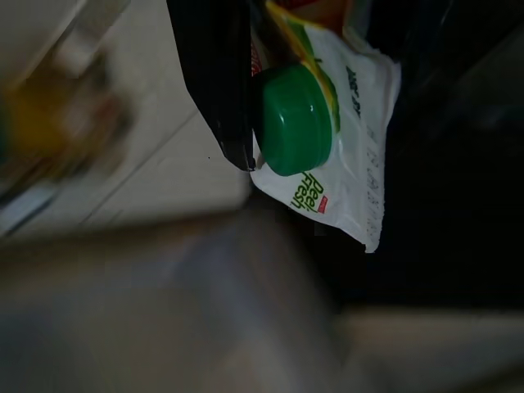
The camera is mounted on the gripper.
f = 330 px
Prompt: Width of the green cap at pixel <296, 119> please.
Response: 0.018 metres

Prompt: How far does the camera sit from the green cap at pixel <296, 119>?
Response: 0.070 metres

